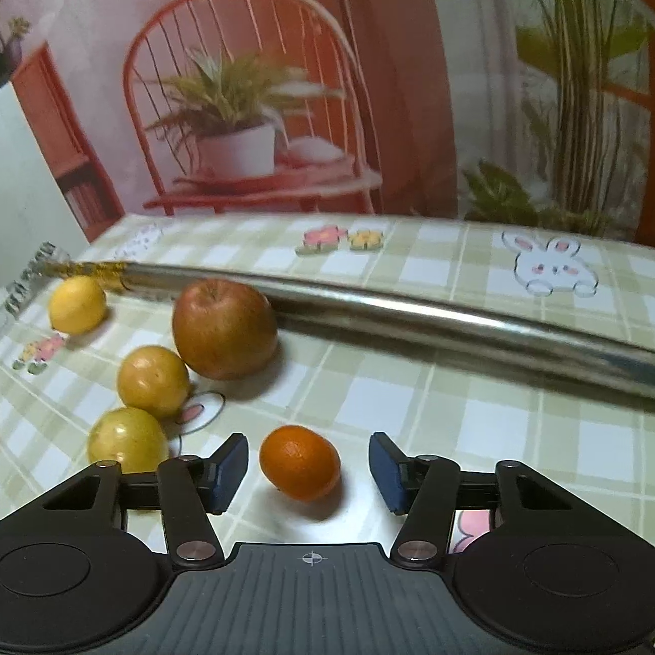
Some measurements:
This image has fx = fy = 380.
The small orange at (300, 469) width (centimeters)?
3.7 centimeters
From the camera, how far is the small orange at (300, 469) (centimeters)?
14.9 centimeters
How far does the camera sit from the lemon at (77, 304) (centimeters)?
30.5 centimeters
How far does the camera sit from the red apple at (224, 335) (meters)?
0.211 meters
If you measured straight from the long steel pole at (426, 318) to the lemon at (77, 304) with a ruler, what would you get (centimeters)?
30.3 centimeters
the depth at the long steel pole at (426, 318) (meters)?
0.204 meters
